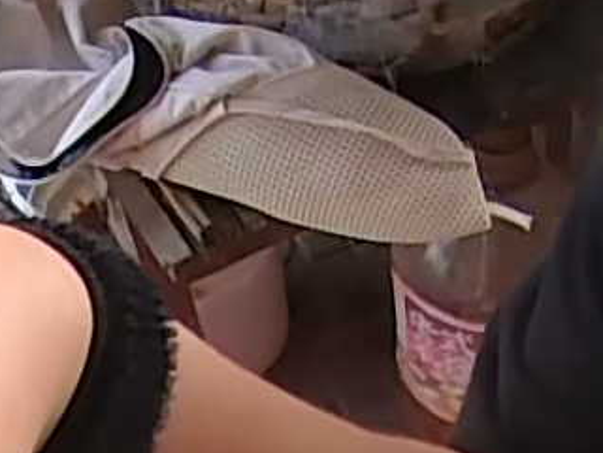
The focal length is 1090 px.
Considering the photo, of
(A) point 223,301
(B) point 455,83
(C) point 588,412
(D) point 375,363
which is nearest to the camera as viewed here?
(C) point 588,412

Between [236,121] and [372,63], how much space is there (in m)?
0.107

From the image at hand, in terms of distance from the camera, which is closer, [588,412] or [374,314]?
[588,412]

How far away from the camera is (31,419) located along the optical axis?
0.481ft

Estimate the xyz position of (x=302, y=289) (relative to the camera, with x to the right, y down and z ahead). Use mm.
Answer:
(1, 60, 1049)

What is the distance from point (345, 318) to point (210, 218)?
52.1 cm

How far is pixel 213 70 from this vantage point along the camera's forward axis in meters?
0.577

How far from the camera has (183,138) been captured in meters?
0.586

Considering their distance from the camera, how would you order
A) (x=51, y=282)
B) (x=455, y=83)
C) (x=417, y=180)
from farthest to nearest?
1. (x=455, y=83)
2. (x=417, y=180)
3. (x=51, y=282)

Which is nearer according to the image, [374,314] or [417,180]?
[417,180]

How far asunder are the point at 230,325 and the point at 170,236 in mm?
427

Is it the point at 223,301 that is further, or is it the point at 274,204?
the point at 223,301

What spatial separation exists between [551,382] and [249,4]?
1.347ft

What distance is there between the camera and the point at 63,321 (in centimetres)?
14.7

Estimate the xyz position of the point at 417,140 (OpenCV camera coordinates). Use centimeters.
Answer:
(6.0, -4.5, 56.4)

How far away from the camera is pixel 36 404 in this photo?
147mm

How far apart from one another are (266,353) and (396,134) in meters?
0.535

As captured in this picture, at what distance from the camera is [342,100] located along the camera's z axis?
1.859 feet

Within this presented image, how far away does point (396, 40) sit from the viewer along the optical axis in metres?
0.623

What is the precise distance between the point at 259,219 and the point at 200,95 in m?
0.076

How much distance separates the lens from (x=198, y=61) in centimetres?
58.6

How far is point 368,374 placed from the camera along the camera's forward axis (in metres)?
1.093

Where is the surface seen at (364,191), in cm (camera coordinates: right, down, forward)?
(3.3, -1.8, 57.1)
